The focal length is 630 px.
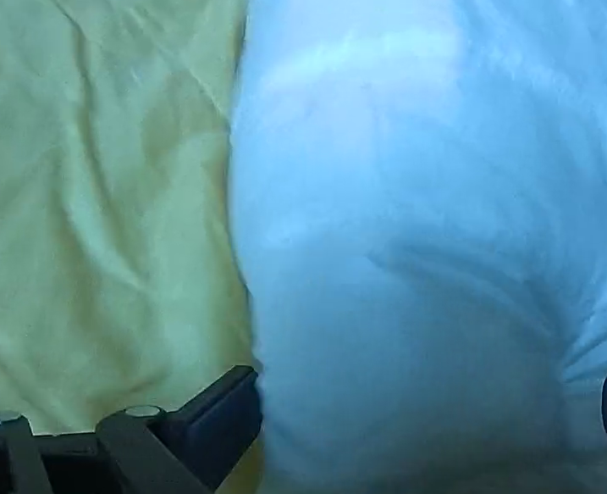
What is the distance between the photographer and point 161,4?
0.814ft

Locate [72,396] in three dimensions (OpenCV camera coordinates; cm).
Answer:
(-5.9, 3.7, 14.7)

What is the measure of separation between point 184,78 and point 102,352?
116mm

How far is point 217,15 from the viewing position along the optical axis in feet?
0.872

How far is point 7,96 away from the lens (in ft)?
0.595

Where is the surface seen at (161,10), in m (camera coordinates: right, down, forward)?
(-0.062, -0.096, 0.246)

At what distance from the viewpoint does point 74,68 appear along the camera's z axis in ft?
0.671

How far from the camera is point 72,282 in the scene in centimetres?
16.5

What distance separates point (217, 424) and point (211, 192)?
10.2 cm

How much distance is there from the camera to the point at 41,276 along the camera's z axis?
0.525 feet

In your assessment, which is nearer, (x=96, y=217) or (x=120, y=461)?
(x=120, y=461)

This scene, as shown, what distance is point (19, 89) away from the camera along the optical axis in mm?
186

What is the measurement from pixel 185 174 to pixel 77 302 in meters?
0.062

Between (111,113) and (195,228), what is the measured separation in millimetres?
50

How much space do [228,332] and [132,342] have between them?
30 millimetres

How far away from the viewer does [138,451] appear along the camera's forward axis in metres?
0.090

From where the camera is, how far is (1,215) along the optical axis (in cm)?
16.1

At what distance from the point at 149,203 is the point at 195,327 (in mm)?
42

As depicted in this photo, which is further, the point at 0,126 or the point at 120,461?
the point at 0,126

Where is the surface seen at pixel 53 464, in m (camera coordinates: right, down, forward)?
(-0.042, 0.035, 0.093)
